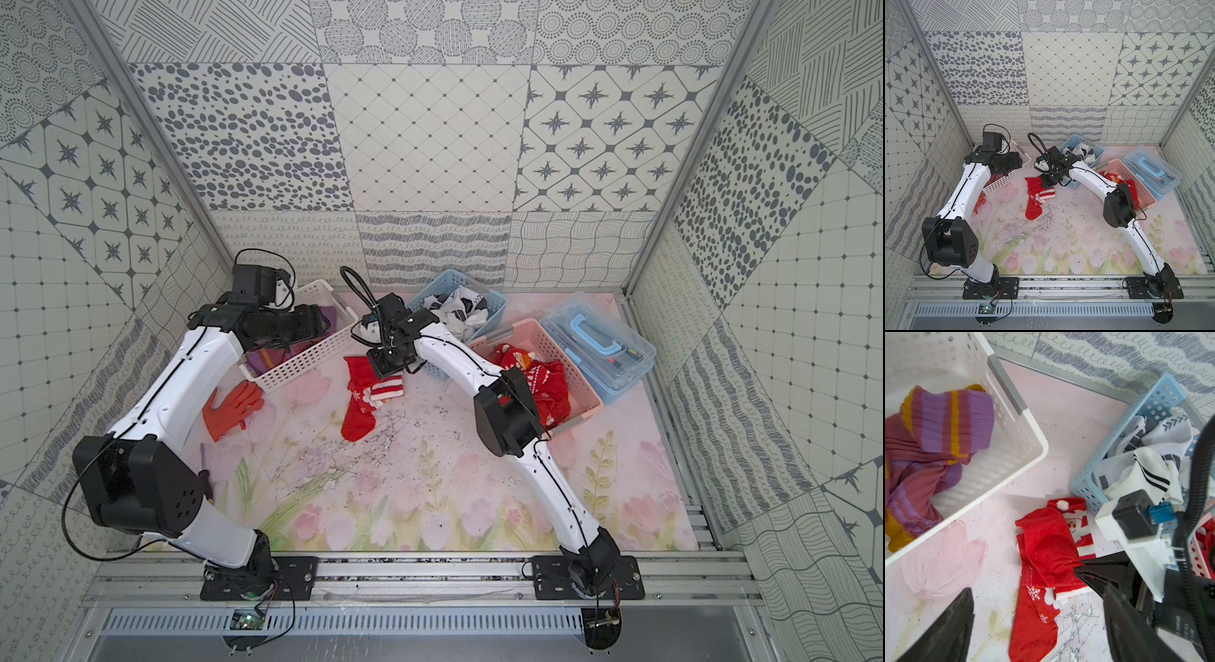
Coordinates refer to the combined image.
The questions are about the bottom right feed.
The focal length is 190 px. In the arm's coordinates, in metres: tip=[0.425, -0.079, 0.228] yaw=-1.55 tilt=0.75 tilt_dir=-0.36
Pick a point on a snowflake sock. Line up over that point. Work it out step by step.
Snowflake sock: at (1036, 617)
Spot straight below the gripper: (994, 556)
Offset right in the image ≈ 0.066 m
Offset up in the image ≈ -0.087 m
Image right, in the arm's axes = (cos(yaw), sin(yaw)) = (cos(-1.55), sin(-1.55)) = (0.021, -1.000)
Image up, in the arm's axes = (-sin(yaw), cos(yaw)) = (1.000, 0.021)
Move = offset right × image right + offset up × image up = 0.066 × (0.021, -1.000) + (-0.087) × (1.000, 0.021) = (-0.086, -0.068) m
New position = tip + move = (0.425, -0.079) + (-0.086, -0.068) = (0.339, -0.147) m
Distance to move = √((-0.086)² + (-0.068)²) = 0.110 m
Lined up before moving (within 0.02 m)? 0.110 ≥ 0.02, so no
